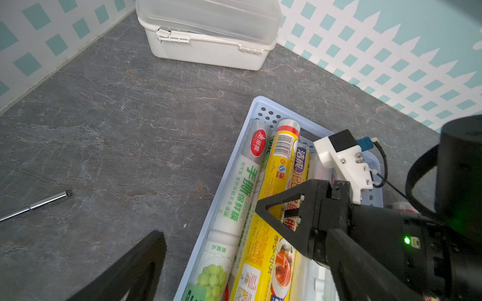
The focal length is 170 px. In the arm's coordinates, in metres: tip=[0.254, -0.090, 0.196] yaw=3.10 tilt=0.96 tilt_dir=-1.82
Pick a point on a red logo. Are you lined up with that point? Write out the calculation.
Red logo: at (258, 141)
Spot straight below the gripper: (211, 238)
Gap right in the picture ≈ 0.068 m
Gap up in the picture ≈ 0.140 m
Picture right, in the arm's axes = (cos(yaw), sin(yaw)) = (cos(3.10), sin(3.10)) = (-0.999, 0.042)
Picture up, in the arm's axes = (-sin(yaw), cos(yaw)) = (-0.042, -0.999)
Move = gap right × picture right + gap up × picture up = 0.068 × (-0.999, 0.042) + 0.140 × (-0.042, -0.999) = (-0.074, -0.137) m
Target = tip + move = (0.254, -0.090) + (-0.074, -0.137) = (0.180, -0.227) m
Length of the move = √((-0.074)² + (-0.137)²) = 0.156 m
Lined up (within 0.02 m)? 0.156 ≥ 0.02, so no
